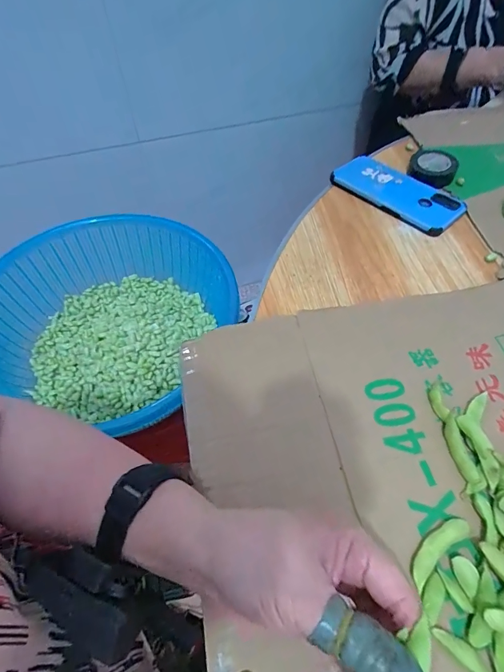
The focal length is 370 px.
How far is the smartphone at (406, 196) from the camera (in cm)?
47.7
